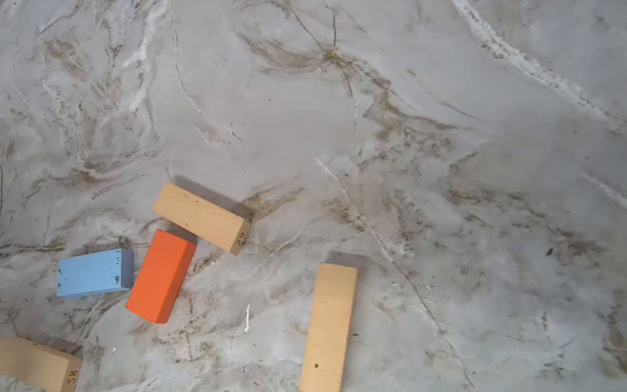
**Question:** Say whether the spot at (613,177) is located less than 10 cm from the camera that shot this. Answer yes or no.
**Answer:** no

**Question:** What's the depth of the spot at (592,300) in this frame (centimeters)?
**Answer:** Somewhere near 21.7 cm.

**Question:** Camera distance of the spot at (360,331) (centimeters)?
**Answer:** Looks like 23.1 cm.

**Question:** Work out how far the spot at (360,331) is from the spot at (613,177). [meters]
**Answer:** ~0.167 m

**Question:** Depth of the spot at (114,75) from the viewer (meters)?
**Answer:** It's about 0.339 m away.

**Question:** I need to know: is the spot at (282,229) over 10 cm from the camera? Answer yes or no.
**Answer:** yes

